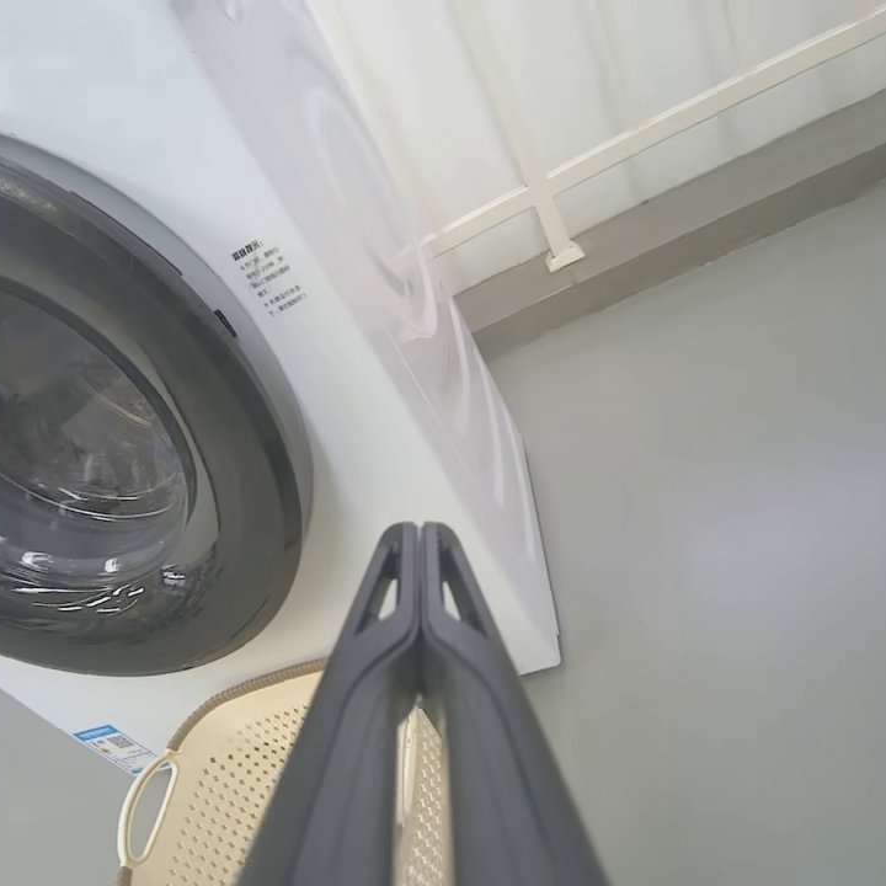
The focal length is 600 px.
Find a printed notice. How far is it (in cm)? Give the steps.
Position in the image: (262, 262)
Opposite edges: (251, 242), (288, 309)
Size in the image = √((288 − 251)² + (309 − 242)²) = 77 px
Real size ≈ 4.5 cm
Depth = focal length × real size / size in the image = 600 × 4.5 / 77 = 35.1 cm
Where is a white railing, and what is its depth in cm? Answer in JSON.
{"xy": [761, 75], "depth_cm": 95.2}
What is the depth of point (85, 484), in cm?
53.1
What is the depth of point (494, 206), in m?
1.065
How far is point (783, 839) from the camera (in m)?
0.387
